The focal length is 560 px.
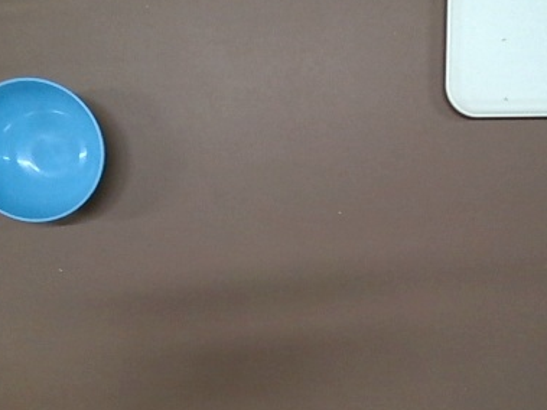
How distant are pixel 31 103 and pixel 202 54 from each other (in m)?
0.174

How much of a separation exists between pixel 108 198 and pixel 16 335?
0.596 ft

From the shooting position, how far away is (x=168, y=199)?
0.589 m

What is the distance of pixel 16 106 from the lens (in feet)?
1.805

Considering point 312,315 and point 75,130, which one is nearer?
point 75,130

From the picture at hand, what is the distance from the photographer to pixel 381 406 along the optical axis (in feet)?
2.012

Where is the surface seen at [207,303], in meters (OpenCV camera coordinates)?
(-0.071, 0.107, 0.599)

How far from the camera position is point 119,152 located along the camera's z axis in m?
0.584

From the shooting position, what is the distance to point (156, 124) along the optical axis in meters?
0.582

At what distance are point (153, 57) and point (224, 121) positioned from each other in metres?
0.096

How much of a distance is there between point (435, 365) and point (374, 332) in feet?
0.263

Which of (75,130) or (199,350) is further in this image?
(199,350)

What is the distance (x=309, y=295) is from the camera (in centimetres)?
60.1

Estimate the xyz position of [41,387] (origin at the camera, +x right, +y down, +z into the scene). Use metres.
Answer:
(-0.255, 0.200, 0.603)

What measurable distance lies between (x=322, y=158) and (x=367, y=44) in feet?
0.407

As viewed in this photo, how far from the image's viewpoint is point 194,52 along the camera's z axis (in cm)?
57.7

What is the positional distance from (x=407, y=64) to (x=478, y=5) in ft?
0.306

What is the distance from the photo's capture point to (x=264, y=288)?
59.9cm

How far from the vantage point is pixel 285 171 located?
0.589 meters

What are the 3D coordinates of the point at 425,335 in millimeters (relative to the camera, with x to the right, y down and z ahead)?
(168, 145, 608)
